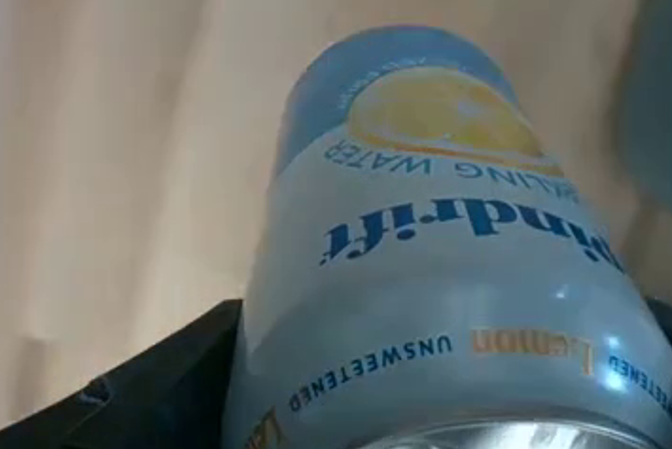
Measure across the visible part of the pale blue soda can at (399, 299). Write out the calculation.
Physical size ≈ 5.6 cm
Edges: (245, 299), (642, 299)
Size in pixels = 642 − 245 = 397 px
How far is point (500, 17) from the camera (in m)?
0.229
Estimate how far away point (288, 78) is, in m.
0.229
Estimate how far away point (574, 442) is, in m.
0.072
